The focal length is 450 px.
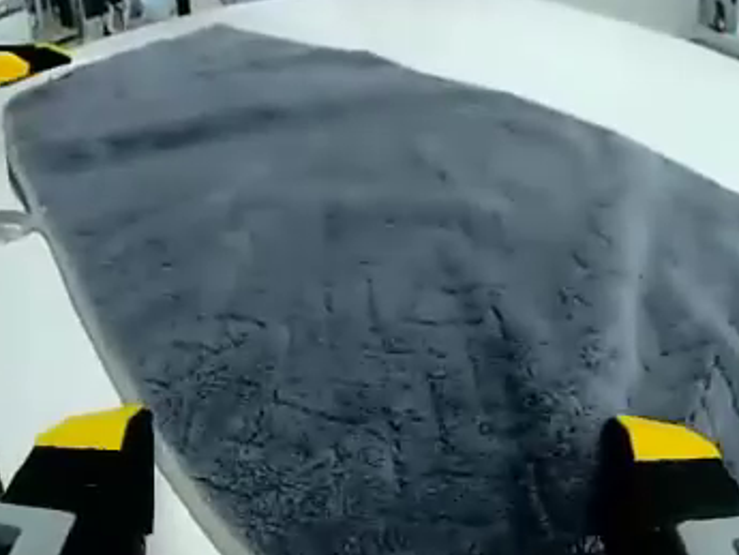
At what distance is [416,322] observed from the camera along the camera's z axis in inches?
6.27

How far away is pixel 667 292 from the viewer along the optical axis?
0.161m

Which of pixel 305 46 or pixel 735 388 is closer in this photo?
pixel 735 388

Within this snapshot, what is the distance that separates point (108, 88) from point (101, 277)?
0.294 m

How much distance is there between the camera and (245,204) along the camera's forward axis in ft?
0.705

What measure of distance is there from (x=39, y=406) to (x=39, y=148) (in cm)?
24.3

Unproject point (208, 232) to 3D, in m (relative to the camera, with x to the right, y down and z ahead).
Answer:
(-0.074, -0.019, 0.199)

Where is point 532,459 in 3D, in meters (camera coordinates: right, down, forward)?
(0.046, 0.054, 0.118)

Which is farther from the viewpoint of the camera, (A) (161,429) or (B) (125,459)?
(A) (161,429)

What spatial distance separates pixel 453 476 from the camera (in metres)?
0.117

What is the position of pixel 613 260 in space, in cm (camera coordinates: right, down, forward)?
(10.6, -0.4, 17.7)

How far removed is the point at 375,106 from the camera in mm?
303

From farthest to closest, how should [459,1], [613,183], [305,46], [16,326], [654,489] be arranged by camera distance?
[459,1]
[305,46]
[613,183]
[16,326]
[654,489]

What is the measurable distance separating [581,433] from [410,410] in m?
0.053

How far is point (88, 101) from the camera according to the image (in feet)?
1.108

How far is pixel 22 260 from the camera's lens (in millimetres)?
184

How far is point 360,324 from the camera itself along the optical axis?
159 millimetres

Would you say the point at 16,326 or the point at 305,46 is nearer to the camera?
the point at 16,326

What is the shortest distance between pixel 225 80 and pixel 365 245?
26.0cm

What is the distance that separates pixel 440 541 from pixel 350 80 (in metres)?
0.336

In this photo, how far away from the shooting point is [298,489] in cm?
11.5

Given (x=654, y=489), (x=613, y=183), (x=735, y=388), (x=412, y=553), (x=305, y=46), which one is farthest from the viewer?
(x=305, y=46)
